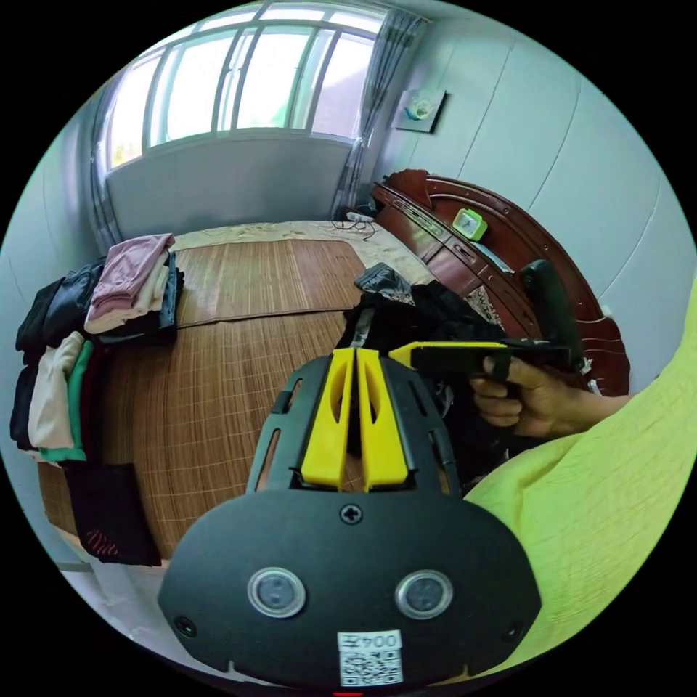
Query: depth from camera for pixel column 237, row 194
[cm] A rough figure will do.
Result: 131 centimeters
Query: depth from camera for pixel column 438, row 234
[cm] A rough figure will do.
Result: 102 centimeters
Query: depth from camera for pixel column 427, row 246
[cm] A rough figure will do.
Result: 109 centimeters
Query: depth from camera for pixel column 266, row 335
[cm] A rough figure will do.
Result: 65 centimeters
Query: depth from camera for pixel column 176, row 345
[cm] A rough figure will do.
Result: 53 centimeters
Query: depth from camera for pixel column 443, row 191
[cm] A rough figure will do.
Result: 103 centimeters
